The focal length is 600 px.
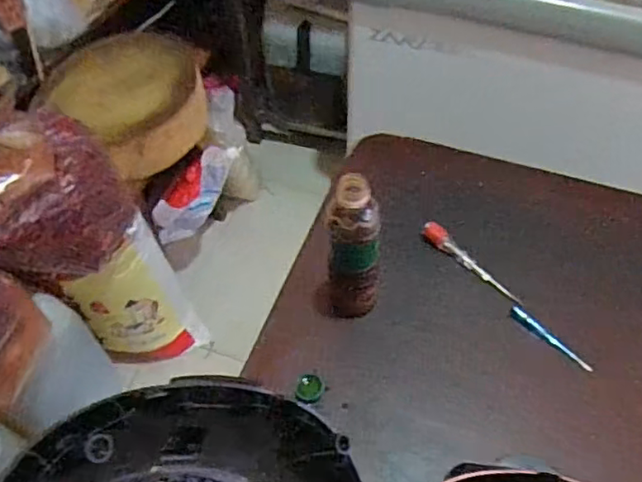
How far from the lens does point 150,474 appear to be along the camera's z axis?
0.37 meters

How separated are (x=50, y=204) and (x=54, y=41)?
0.64 meters

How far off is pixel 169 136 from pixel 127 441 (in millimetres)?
1138

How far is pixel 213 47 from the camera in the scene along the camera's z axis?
81.52 inches

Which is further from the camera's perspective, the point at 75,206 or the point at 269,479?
the point at 75,206

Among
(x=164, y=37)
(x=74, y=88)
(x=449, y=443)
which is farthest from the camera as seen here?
(x=164, y=37)

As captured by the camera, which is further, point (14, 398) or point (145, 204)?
point (145, 204)

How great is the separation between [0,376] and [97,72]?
2.971 feet

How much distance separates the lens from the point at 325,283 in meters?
0.76

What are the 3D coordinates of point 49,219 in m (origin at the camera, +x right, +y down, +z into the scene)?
(-0.485, -0.038, 1.103)

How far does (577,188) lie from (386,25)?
1.951 ft

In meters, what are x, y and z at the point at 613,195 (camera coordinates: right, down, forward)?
(0.448, -0.070, 0.896)

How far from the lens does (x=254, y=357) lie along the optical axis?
728mm

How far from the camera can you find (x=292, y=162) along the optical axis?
2038 millimetres

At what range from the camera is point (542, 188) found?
91.1 centimetres

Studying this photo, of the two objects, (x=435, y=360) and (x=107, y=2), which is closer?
(x=435, y=360)

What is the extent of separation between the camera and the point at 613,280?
843 millimetres

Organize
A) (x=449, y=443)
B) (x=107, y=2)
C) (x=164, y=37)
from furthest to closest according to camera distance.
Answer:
(x=164, y=37) → (x=107, y=2) → (x=449, y=443)

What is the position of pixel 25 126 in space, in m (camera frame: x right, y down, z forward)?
(-0.542, -0.209, 1.137)

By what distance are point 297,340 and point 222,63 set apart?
1552 millimetres

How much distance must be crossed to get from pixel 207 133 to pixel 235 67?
0.48m

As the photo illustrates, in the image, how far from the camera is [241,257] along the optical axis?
1837mm

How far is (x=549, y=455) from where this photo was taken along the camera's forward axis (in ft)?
2.20
